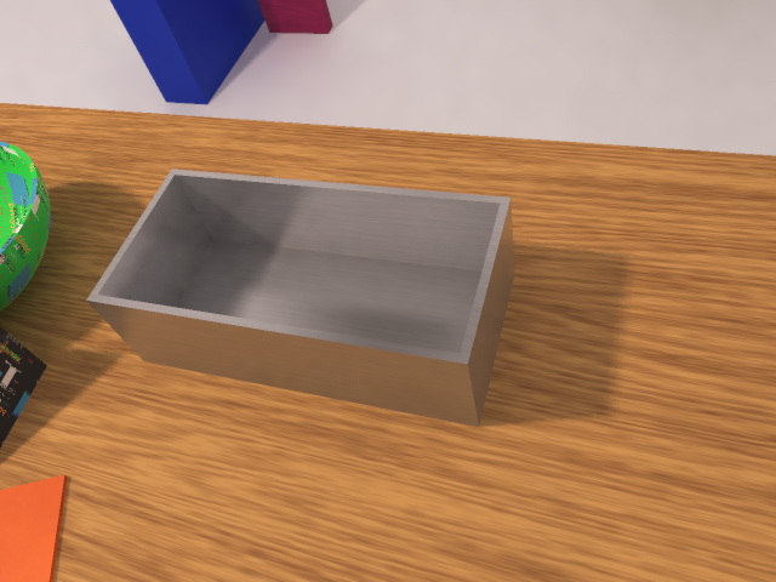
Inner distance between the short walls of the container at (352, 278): 262 millimetres
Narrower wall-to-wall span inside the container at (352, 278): 119 millimetres
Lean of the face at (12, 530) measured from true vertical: 90°
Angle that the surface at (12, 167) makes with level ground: 70°
